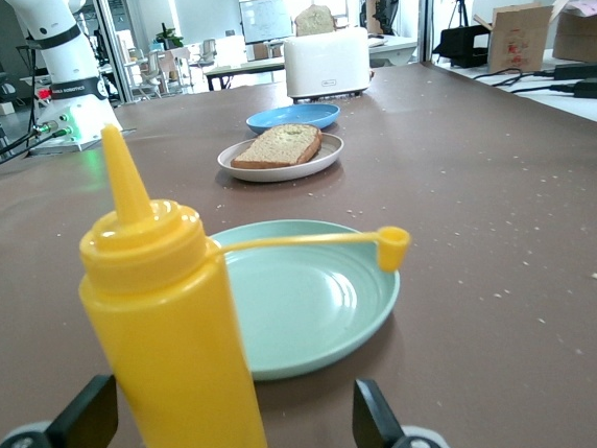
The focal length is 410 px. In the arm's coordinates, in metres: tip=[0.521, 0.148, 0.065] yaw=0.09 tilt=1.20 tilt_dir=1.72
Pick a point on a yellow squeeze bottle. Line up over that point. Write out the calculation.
Yellow squeeze bottle: at (154, 289)
Where the gripper would land: (239, 387)
Offset right in the image ≈ -0.009 m
Offset up in the image ≈ -0.024 m, ignoring height (the point only appears above the landing spot because of the viewpoint)
Image right, in the arm's axes = (cos(yaw), sin(yaw)) = (cos(0.09), sin(0.09)) = (0.996, 0.090)
Image up, in the arm's axes = (-sin(yaw), cos(yaw)) = (-0.090, 0.996)
Move = offset right · image right + offset up · image up = -0.009 · (0.996, 0.090) + (-0.024) · (-0.090, 0.996) = (-0.007, -0.025) m
New position = tip + move = (0.521, 0.148) + (-0.007, -0.025) = (0.514, 0.123) m
Length of the move = √((-0.007)² + (-0.025)²) = 0.026 m
Lined up before the move (within 0.02 m)? 0.026 ≥ 0.02, so no
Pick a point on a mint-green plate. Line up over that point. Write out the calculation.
Mint-green plate: at (310, 301)
Where the gripper would land: (239, 387)
Offset right in the image ≈ 0.038 m
Offset up in the image ≈ 0.141 m
Image right, in the arm's axes = (cos(yaw), sin(yaw)) = (cos(0.09), sin(0.09)) = (0.996, 0.090)
Image up, in the arm's axes = (-sin(yaw), cos(yaw)) = (-0.090, 0.996)
Move = offset right · image right + offset up · image up = 0.038 · (0.996, 0.090) + 0.141 · (-0.090, 0.996) = (0.025, 0.144) m
New position = tip + move = (0.521, 0.148) + (0.025, 0.144) = (0.546, 0.292) m
Length of the move = √(0.025² + 0.144²) = 0.146 m
Lined up before the move (within 0.02 m)? 0.146 ≥ 0.02, so no
